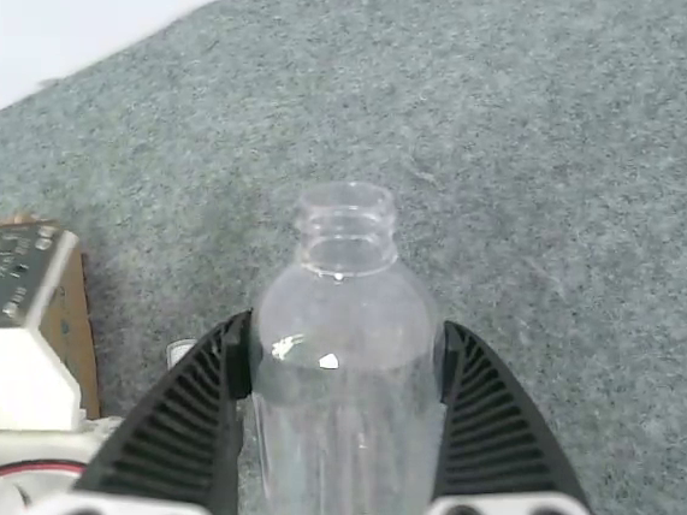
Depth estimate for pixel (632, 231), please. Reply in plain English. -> Somewhere near 31.4 cm.
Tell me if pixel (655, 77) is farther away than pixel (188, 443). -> yes
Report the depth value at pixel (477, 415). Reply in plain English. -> 10.3 cm from the camera.
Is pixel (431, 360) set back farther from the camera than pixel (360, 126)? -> no
